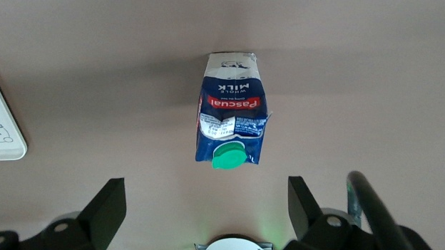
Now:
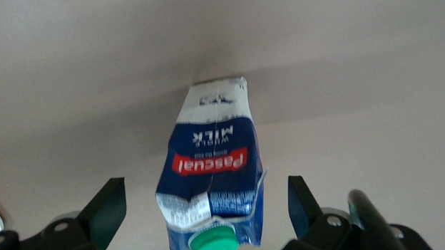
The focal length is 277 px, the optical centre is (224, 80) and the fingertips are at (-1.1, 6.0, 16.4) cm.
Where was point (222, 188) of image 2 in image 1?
[244, 116]
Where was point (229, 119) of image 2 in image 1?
[245, 78]
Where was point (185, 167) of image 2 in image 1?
[215, 103]
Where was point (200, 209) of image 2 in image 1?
[228, 127]
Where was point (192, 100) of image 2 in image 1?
[214, 63]
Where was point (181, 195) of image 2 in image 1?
[216, 117]
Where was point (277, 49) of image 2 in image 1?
[285, 35]
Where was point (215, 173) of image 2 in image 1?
[236, 109]
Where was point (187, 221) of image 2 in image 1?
[218, 134]
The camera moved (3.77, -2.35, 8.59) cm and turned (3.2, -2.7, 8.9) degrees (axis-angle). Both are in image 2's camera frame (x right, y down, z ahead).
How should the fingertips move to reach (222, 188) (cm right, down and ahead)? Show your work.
Match in image 1: (244, 116)
Lens distortion: small
Without the rotation = (244, 116) rotated by (-3.2, 2.7, -8.9) degrees = (264, 127)
Parallax in y = 127 - 188 = -61 px
Pixels from centre = 127 - 80 = 47 px
Depth = (focal length × move down - pixels from centre × move ahead) / parallax = (277 × (-2.35) - 47 × 8.59) / (-61) = (-650.95 - 403.73) / (-61) = -1054.68 / (-61) = 17.3 cm
Right of the camera = (x - centre x) × depth / focal length = (222 - 224) × 17.3 / 277 = -0.1 cm
Down from the camera = (y - centre y) × depth / focal length = (188 - 80) × 17.3 / 277 = 6.7 cm
Offset = (right, down, depth) - fingertips = (-0.1, 6.7, 17.3) - (-1.1, 6.0, 16.4) = (1.0, 0.7, 0.9) cm
Between the fingers? maybe
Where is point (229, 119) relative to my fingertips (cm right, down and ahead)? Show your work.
Match in image 1: (245, 78)
Lens distortion: small
Without the rotation = (245, 78) rotated by (-3.2, 2.7, -8.9) degrees = (259, 89)
Parallax in x = 259 - 229 = 30 px
Pixels from centre = 259 - 224 = 35 px
Depth = (focal length × move right - pixels from centre × move ahead) / parallax = (277 × 3.77 - 35 × 8.59) / 30 = (1044.29 - 300.65) / 30 = 743.64 / 30 = 24.8 cm
Right of the camera = (x - centre x) × depth / focal length = (229 - 224) × 24.8 / 277 = 0.4 cm
Down from the camera = (y - centre y) × depth / focal length = (119 - 80) × 24.8 / 277 = 3.5 cm
Offset = (right, down, depth) - fingertips = (0.4, 3.5, 24.8) - (-1.1, 6.0, 16.4) = (1.5, -2.5, 8.4) cm
Between the fingers? no
